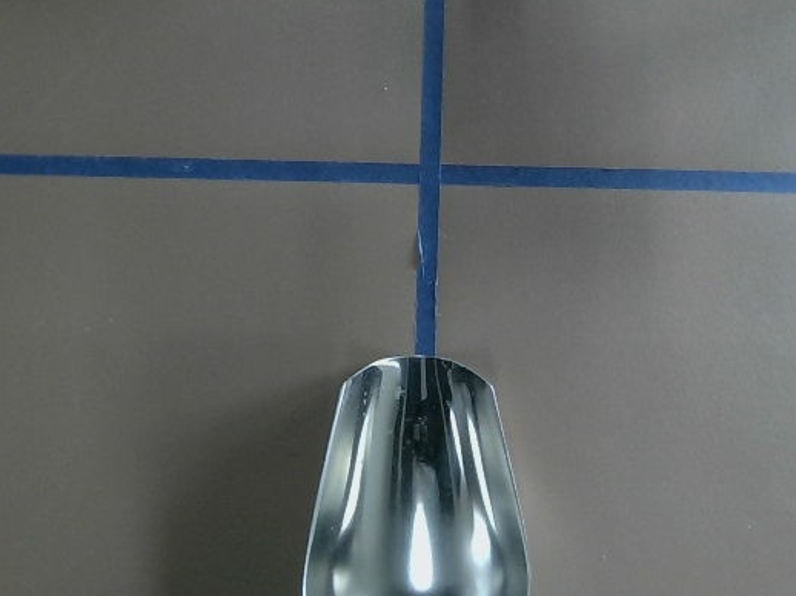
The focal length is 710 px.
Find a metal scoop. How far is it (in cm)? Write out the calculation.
Position in the image: (417, 562)
Edge pixels: (312, 524), (521, 524)
Size in the image = 521 - 312 = 209 px
Real size: about 9.3 cm
Depth = focal length * real size / size in the image = 710 * 9.3 / 209 = 31.6 cm
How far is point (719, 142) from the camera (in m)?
0.349
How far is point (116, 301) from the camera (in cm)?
34.3
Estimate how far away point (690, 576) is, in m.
0.345
